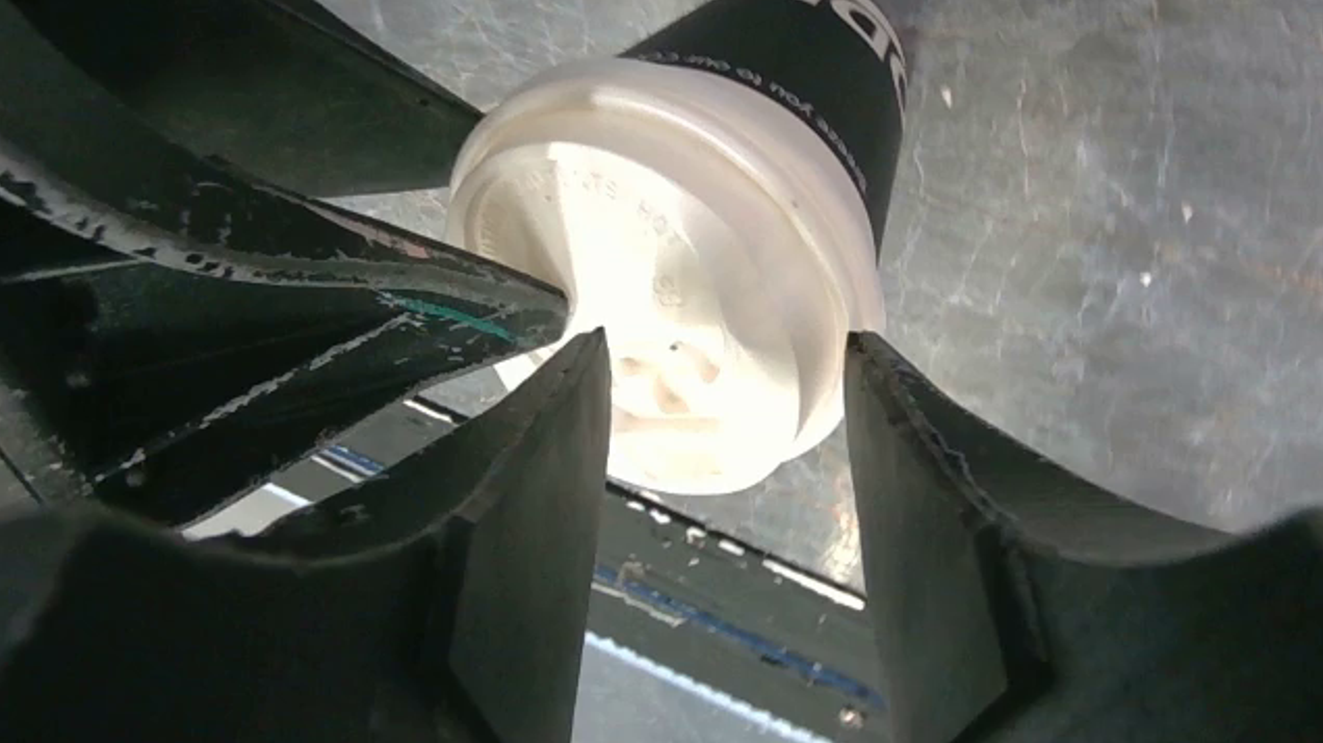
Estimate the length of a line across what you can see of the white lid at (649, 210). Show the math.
Physical size ≈ 8.2 cm
Opposite edges: (555, 72), (812, 446)
Apparent size = √((812 - 555)² + (446 - 72)²) = 454 px
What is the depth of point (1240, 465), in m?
0.285
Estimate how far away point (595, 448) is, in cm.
13.0
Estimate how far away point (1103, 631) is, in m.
0.048
